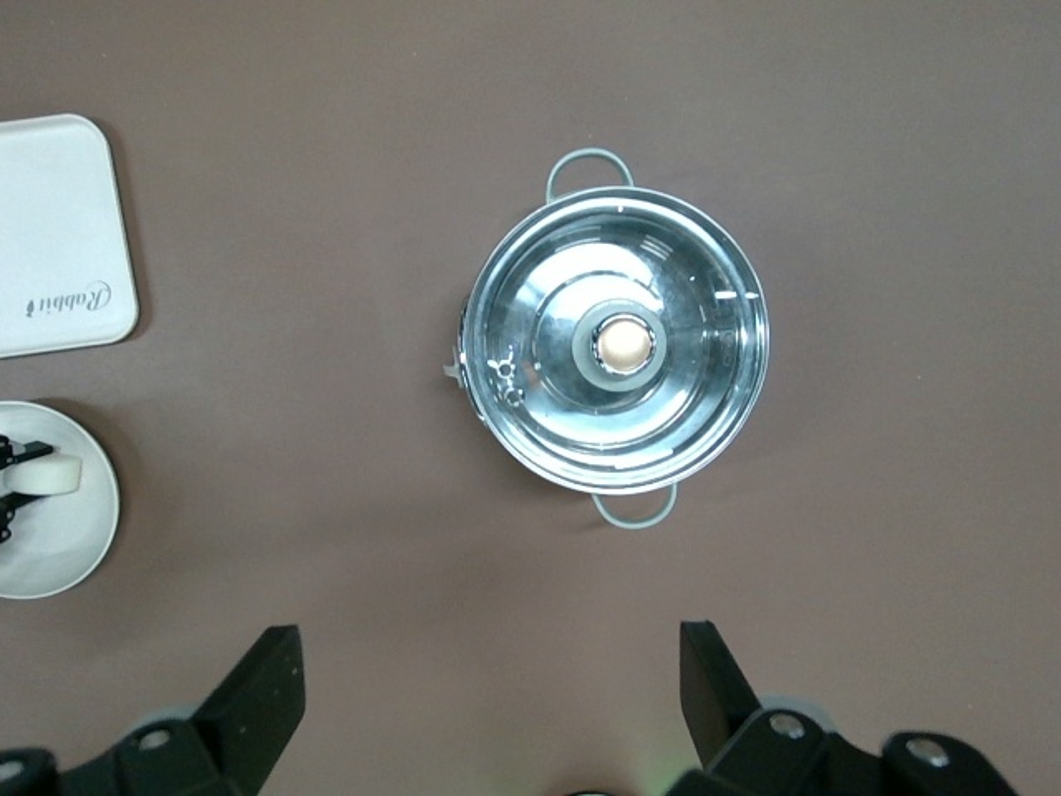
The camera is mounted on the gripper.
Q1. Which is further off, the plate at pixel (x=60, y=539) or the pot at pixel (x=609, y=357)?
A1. The plate.

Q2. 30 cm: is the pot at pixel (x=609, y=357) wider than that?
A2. No.

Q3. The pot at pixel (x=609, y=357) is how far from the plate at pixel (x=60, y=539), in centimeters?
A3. 59.7 cm.

